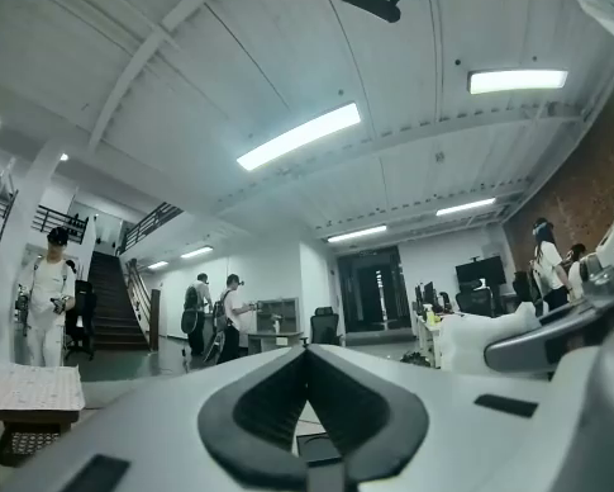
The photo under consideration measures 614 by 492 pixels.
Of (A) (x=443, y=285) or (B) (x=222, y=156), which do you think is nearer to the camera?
(B) (x=222, y=156)

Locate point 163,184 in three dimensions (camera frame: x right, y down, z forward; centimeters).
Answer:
(-194.2, -84.1, 215.0)

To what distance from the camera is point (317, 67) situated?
122.2 cm

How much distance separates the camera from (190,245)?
4268 mm

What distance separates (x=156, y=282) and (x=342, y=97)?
20.884 feet

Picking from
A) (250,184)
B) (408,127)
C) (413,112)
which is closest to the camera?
(413,112)

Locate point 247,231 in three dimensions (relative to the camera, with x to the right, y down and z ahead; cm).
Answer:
(-116.2, -28.5, 360.9)

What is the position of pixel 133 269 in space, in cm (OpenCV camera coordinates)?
(-468.8, 64.4, 404.3)

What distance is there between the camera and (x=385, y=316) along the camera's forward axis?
14.767ft

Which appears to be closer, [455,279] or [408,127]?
[408,127]

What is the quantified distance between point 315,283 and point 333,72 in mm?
3454

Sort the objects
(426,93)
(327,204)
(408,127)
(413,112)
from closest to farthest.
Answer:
(426,93) < (413,112) < (408,127) < (327,204)

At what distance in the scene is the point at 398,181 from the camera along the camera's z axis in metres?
2.810

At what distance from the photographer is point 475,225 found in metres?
4.038

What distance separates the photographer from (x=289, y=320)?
10.437 feet

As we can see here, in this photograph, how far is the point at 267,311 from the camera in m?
3.377

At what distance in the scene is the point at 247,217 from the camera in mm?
3437

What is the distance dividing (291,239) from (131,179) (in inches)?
108.47

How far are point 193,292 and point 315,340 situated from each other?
2.486m

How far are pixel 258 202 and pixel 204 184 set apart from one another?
0.899m

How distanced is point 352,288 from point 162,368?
14.503 ft

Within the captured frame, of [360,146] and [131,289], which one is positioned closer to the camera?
[360,146]

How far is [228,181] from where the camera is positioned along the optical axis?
2513 mm
